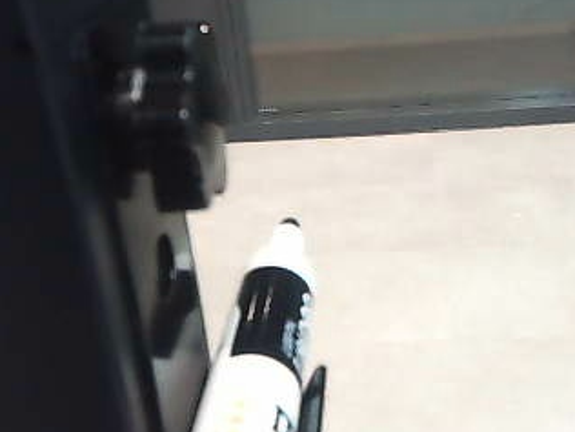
I need to know: is the surface at (452, 241) nearer the camera than the surface at (284, 6) is? (Y/N)
Y

Looking at this photo, what's the depth of the surface at (373, 208), in metres? A rough figure will do. Tell me briefly.
Depth: 1.9 m.

In this picture, how far from the camera is the surface at (95, 312), in metres? A rough figure will do. Tell me briefly.
Approximately 0.1 m.

If I'm looking through this camera, how far away is the surface at (463, 341), in metres? A rough figure will do. Tell me briefly.
It's about 1.4 m away.

Say which is nearer to the lens: the surface at (104, 203) or the surface at (282, 194). Tell me briefly.
The surface at (104, 203).

